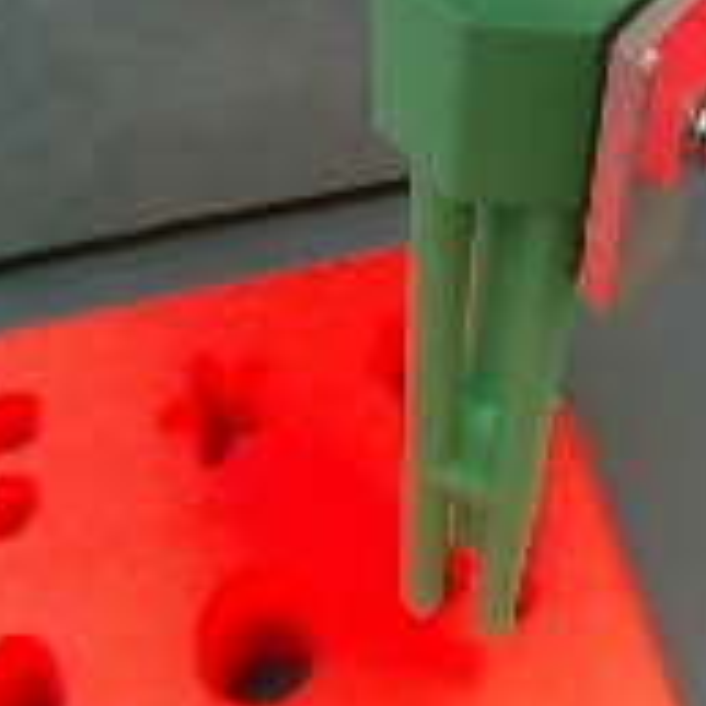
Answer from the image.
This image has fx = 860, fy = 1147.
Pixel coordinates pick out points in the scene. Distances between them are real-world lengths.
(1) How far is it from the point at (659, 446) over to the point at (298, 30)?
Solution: 21.7 cm
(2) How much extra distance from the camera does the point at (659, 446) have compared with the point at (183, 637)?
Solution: 9.2 cm
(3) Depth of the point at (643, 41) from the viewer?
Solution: 10.9 cm
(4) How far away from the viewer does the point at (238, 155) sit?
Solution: 40.6 cm
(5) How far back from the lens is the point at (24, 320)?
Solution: 38.6 cm
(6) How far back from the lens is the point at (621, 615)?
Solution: 25.8 cm
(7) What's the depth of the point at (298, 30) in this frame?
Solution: 40.4 cm
